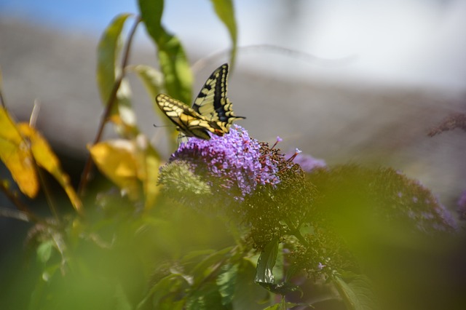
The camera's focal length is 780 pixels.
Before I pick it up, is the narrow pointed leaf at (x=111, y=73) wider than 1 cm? Yep.
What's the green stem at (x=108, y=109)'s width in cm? ~0.4 cm.
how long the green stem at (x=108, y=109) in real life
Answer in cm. ~16.1 cm.
